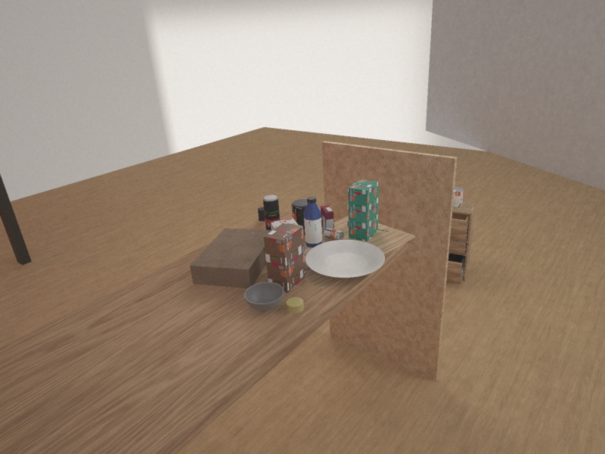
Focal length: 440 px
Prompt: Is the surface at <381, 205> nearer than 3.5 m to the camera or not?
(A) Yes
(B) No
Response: A

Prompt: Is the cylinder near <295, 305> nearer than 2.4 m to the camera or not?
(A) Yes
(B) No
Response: A

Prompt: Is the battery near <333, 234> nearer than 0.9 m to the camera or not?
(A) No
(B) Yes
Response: A

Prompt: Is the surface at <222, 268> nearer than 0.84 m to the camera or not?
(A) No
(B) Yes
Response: A

